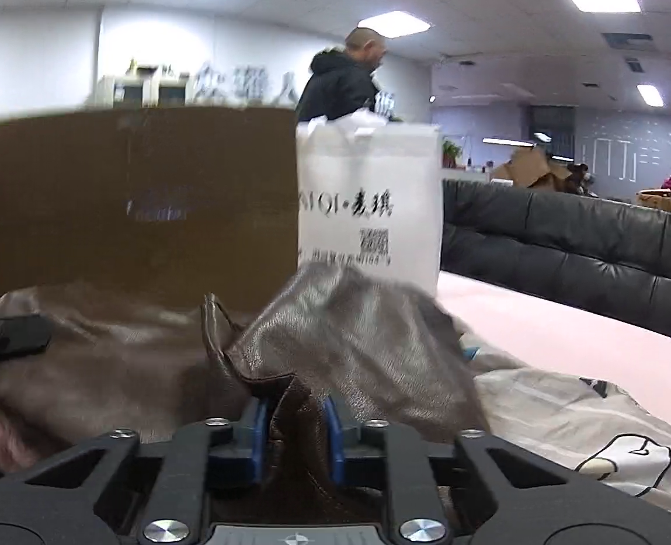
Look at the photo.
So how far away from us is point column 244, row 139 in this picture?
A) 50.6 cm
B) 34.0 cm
A

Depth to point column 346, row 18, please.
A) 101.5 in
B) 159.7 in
B

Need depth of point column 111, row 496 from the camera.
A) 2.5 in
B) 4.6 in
A

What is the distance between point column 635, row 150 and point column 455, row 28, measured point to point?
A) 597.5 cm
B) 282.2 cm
B

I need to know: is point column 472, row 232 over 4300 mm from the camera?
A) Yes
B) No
B

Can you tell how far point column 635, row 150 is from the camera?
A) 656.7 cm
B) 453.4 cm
B

